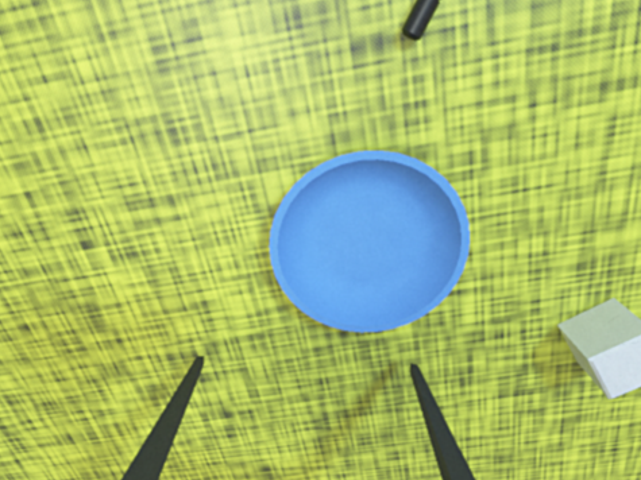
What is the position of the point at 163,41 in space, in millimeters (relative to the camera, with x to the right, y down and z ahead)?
(-54, -68, 140)

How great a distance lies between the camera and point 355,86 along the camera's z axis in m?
0.145

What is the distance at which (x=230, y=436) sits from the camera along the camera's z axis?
216 mm

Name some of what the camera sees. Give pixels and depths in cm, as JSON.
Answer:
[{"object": "block", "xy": [614, 348], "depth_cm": 16.0}, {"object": "bowl", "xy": [369, 242], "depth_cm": 16.5}]

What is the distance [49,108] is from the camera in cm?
14.9

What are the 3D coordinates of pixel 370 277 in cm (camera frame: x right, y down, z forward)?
(2.1, 1.6, 17.2)

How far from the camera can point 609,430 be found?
21.2 cm

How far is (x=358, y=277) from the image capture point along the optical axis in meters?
0.172

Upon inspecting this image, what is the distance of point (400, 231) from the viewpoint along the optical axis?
0.535 feet

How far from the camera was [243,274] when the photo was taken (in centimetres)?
17.7

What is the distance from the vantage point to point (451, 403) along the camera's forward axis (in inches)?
8.08
